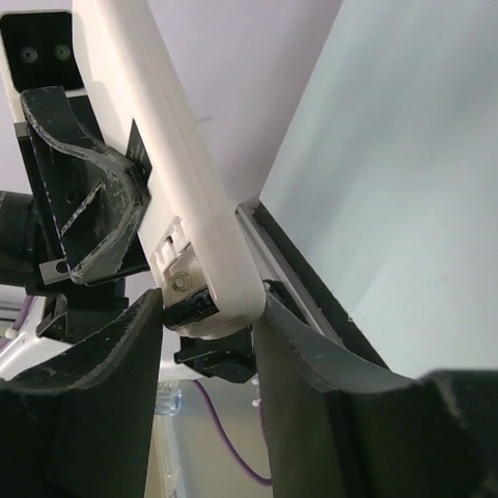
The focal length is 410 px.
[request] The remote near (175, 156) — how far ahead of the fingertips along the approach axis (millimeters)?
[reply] around 13 millimeters
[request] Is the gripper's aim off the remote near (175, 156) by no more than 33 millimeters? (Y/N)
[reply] N
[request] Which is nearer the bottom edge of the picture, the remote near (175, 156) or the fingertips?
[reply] the fingertips
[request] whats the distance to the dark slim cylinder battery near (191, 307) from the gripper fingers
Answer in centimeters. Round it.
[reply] around 2 centimeters
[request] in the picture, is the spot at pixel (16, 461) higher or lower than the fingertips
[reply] lower
